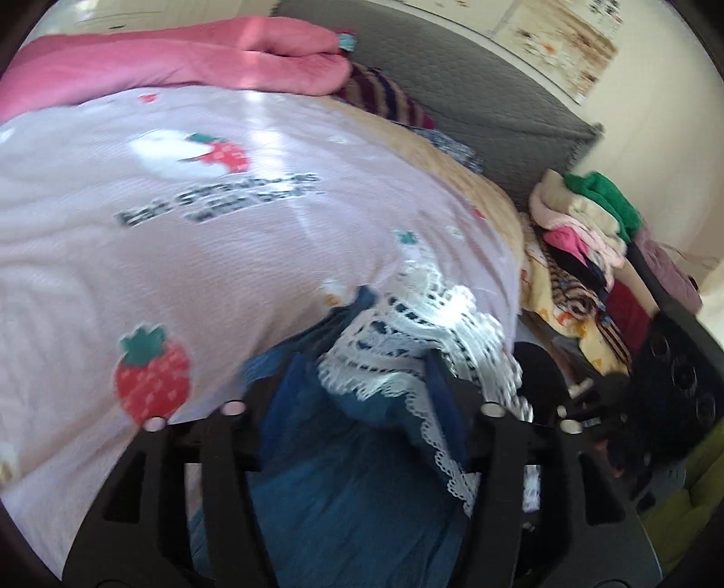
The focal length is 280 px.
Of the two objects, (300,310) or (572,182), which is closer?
(300,310)

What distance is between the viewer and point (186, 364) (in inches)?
5.56

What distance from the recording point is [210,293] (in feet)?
0.59

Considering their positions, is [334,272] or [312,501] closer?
[312,501]

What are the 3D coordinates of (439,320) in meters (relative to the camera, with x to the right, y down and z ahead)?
(0.033, 0.014, 0.114)

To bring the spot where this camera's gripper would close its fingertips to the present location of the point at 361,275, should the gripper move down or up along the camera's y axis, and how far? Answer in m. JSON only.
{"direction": "up", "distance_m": 0.047}

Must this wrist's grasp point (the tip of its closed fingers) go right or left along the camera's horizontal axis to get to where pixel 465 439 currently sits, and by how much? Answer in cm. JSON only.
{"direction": "right", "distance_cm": 2.9}

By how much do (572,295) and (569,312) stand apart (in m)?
0.06

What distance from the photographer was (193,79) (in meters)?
0.38

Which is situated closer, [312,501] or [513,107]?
[312,501]

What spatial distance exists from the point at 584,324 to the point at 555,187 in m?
0.60

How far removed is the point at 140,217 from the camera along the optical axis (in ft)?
0.59

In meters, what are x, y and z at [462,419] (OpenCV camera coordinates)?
(0.030, 0.039, 0.072)

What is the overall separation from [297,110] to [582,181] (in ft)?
3.21

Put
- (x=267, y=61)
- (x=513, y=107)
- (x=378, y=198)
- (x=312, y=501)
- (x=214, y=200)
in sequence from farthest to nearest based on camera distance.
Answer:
(x=513, y=107) > (x=267, y=61) > (x=378, y=198) > (x=214, y=200) > (x=312, y=501)

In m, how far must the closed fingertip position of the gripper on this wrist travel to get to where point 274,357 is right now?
0.06

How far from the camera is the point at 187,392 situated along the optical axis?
131mm

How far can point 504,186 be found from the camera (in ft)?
3.69

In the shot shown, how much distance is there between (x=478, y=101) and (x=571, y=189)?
0.60 m

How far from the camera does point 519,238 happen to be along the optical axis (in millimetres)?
696

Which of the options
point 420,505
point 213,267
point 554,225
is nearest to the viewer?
point 420,505

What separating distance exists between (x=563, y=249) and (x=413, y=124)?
0.74 m

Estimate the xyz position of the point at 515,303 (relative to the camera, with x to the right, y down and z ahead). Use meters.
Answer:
(0.251, 0.025, 0.407)

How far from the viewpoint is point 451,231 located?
0.44 metres

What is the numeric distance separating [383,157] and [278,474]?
1.669 ft

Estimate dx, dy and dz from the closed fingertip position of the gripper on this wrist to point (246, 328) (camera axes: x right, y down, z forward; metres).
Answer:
(-0.078, -0.007, 0.048)

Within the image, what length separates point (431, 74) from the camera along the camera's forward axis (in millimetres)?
1056
